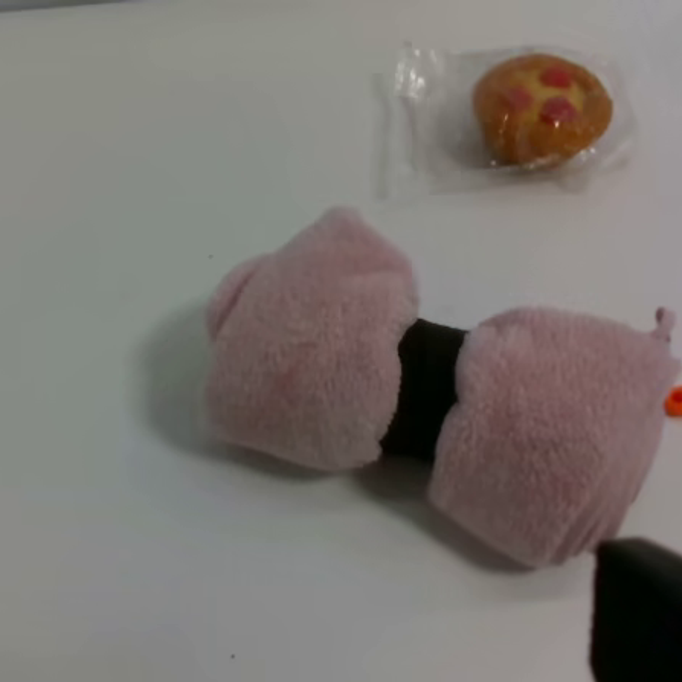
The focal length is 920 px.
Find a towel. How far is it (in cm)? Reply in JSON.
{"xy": [438, 389], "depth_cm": 34.8}
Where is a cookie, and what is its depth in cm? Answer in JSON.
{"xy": [540, 107], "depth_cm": 48.5}
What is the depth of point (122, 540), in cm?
39.6
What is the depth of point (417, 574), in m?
0.38
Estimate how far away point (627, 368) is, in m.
0.32
